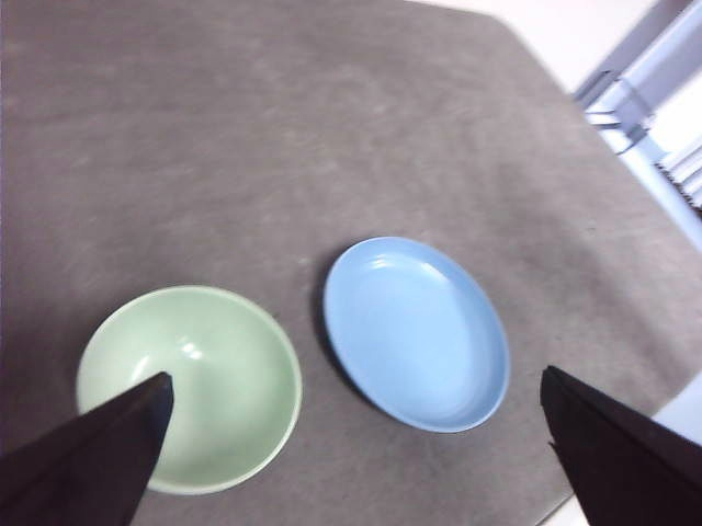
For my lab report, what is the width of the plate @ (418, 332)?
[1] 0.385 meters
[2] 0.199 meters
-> 2
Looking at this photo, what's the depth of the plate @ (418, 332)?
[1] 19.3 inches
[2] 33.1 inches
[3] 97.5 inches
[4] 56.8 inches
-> 1
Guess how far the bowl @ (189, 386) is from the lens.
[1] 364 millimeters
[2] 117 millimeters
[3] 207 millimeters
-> 1
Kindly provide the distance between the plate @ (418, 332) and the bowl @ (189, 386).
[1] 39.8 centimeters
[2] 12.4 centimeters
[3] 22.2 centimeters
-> 3
